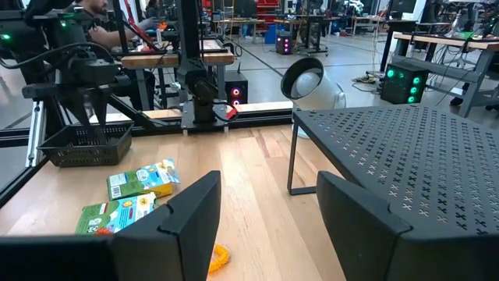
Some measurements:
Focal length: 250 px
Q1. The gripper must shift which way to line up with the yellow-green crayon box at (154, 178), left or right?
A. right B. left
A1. B.

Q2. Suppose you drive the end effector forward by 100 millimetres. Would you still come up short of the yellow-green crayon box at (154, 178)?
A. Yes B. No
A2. A.

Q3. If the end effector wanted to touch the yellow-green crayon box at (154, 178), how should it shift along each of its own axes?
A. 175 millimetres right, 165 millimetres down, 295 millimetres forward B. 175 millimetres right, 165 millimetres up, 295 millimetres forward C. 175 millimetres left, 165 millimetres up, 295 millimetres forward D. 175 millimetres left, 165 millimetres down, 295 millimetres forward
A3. D.

